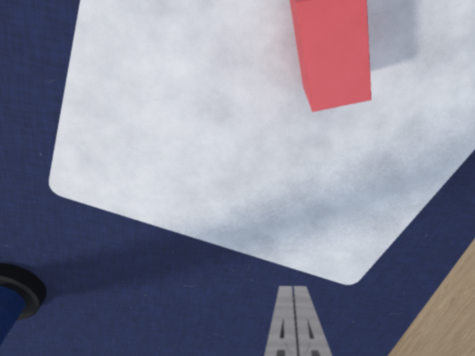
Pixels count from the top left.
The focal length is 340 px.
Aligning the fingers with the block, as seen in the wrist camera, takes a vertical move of 1.9 inches up.
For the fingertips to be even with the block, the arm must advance 7.0 inches.
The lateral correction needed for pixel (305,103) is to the right.
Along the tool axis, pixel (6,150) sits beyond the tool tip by 9.1 inches.
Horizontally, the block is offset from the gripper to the right.
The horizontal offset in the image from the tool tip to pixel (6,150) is 11.0 inches to the left.
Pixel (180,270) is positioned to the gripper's left.
